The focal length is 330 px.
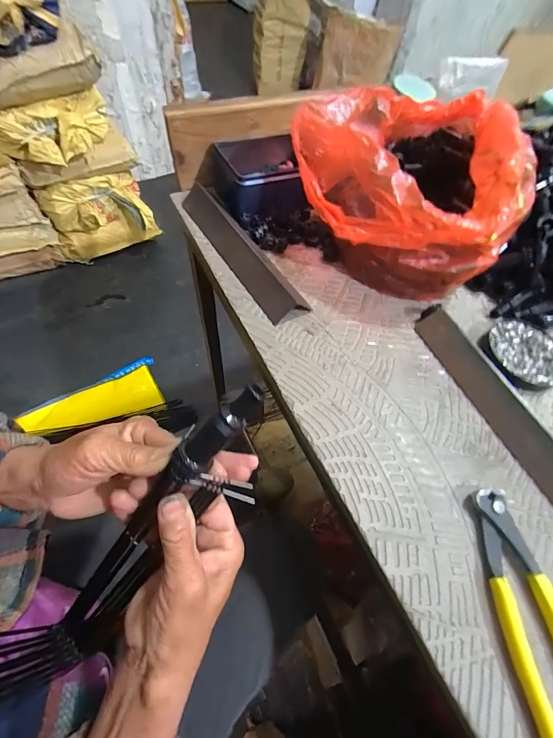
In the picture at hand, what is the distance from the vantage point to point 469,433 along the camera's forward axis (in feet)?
1.036

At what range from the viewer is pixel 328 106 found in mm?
375

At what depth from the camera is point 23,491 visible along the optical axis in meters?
0.225

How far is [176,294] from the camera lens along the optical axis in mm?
1455

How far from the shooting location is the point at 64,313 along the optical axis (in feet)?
4.546

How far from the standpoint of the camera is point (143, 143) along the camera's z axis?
1.847 meters

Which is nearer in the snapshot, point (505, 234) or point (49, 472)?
point (49, 472)

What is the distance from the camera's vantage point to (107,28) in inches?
58.17

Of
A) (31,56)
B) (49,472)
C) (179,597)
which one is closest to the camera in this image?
(179,597)

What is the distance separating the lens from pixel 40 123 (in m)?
1.145

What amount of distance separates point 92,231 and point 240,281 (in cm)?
143.8

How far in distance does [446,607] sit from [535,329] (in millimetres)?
310

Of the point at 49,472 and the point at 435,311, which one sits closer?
the point at 49,472

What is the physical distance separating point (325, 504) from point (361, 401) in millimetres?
666

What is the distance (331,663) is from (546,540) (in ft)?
2.757

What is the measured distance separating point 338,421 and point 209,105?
1.351 ft

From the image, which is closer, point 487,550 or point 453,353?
point 487,550

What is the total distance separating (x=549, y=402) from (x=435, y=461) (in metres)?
0.157

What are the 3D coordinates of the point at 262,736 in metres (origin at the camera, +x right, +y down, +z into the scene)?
(-0.030, 0.795, 0.714)

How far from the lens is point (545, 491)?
0.957ft

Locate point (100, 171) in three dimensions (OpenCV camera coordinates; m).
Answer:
(-0.715, -0.803, 1.343)

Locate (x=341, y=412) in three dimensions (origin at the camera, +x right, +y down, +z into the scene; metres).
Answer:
(0.061, 0.041, 0.311)

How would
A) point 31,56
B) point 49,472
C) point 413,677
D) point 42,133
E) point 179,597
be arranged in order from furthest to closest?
point 42,133 > point 31,56 > point 413,677 > point 49,472 > point 179,597
